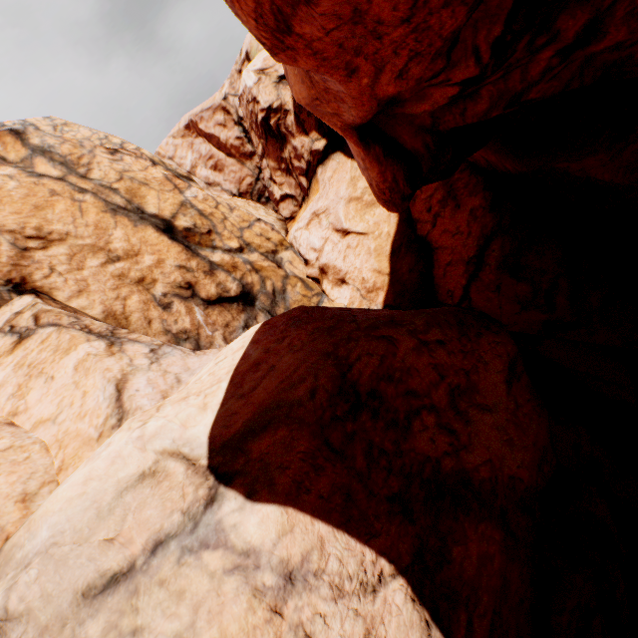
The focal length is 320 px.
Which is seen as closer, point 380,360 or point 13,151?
point 380,360

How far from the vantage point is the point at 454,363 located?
113 inches

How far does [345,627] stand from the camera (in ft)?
5.96

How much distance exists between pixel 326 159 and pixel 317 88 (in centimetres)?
1527

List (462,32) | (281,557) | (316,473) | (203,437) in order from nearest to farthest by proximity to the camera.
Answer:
(281,557) < (316,473) < (203,437) < (462,32)

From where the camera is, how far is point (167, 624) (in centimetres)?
157

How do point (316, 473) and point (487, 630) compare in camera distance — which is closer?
point (316, 473)

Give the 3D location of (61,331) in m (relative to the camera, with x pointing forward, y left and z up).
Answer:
(9.36, 7.56, -0.37)

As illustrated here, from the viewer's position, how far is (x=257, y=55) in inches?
958

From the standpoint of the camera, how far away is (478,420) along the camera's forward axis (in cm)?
297

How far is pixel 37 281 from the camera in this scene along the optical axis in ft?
37.9

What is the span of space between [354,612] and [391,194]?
9126mm

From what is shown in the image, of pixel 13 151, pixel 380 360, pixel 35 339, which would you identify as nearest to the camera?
pixel 380 360

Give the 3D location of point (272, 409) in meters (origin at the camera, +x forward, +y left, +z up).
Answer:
(2.21, 0.32, -0.62)

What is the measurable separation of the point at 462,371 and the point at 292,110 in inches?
877

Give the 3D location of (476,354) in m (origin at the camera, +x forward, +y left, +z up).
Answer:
(3.06, -1.51, -0.34)

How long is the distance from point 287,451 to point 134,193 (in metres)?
18.2

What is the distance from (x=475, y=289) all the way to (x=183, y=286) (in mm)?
13897

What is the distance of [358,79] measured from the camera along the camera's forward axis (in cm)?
465

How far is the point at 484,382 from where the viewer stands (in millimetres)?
3062

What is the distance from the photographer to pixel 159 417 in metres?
2.46

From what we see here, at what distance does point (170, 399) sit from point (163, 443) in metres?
0.46

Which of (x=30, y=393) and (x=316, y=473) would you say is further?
(x=30, y=393)
